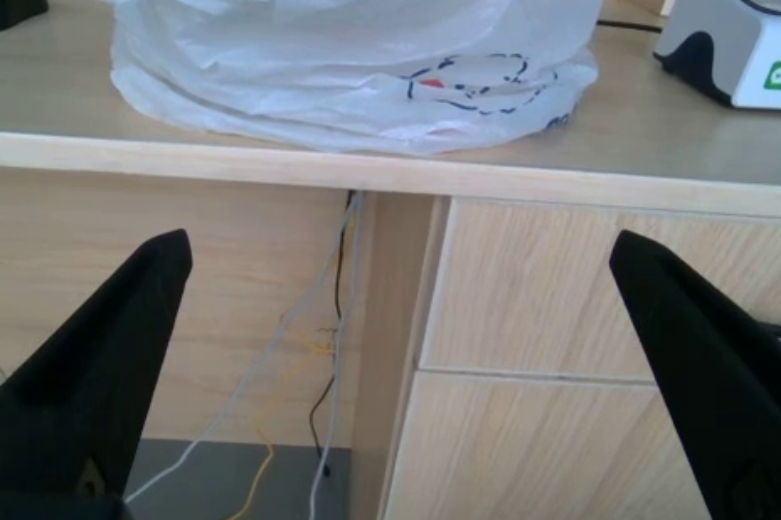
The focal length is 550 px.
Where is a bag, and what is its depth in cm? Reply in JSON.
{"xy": [389, 54], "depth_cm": 23.7}
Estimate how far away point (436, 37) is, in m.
0.23
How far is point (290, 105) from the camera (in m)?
0.25
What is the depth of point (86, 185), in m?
0.80
